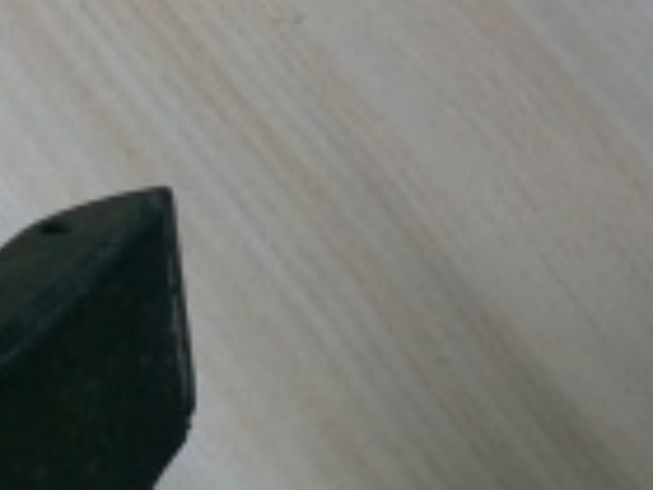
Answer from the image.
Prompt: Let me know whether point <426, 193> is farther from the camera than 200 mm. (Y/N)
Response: N

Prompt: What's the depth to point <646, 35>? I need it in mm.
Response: Looks like 144 mm.

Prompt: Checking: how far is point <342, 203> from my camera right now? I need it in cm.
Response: It's roughly 14.8 cm from the lens.

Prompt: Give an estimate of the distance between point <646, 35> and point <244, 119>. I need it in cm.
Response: It comes to 6.0 cm.

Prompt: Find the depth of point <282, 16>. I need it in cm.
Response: About 15.3 cm from the camera.

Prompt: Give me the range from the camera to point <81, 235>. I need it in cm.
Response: Close to 8.6 cm.

